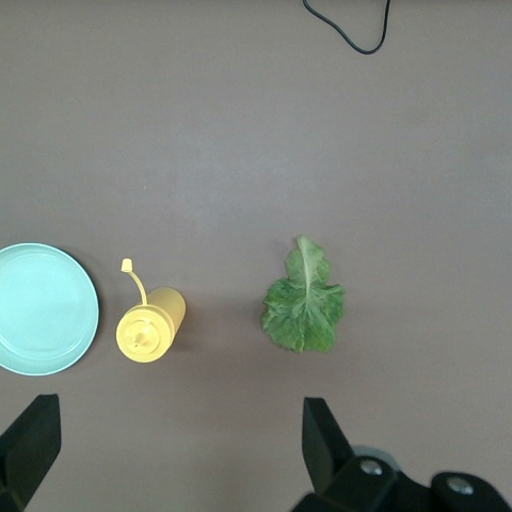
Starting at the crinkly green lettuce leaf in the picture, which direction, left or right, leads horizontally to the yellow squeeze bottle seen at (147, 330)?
left

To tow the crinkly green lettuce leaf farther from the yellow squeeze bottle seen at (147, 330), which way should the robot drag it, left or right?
right

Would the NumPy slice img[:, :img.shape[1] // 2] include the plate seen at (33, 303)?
yes

